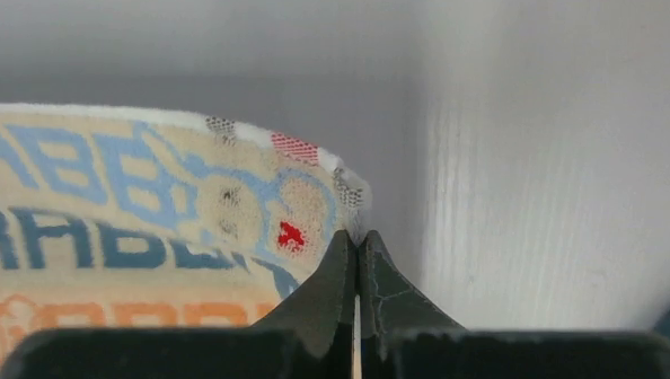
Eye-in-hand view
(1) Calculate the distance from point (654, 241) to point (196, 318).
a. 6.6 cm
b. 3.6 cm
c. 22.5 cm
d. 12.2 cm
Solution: c
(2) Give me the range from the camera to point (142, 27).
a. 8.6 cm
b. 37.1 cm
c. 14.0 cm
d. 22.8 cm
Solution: d
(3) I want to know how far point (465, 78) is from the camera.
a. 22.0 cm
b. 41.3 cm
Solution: a
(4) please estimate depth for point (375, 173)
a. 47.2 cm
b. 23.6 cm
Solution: b
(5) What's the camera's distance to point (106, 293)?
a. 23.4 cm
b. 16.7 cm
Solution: a
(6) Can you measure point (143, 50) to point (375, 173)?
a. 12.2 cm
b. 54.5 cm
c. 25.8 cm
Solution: a
